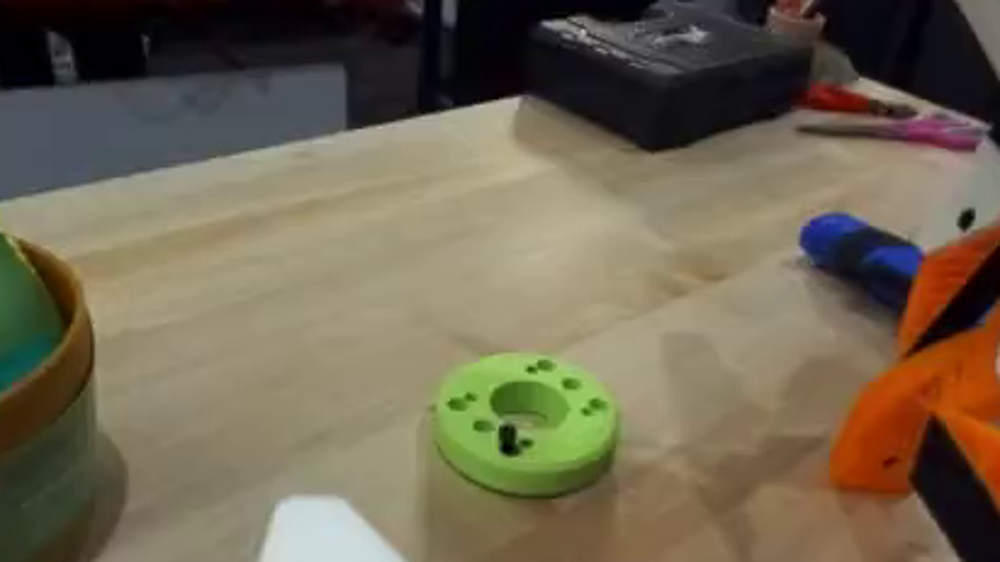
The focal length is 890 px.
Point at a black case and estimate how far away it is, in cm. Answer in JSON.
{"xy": [677, 64], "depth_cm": 73.5}
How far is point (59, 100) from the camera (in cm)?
139.9
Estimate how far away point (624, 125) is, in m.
0.748
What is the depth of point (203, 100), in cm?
150.7
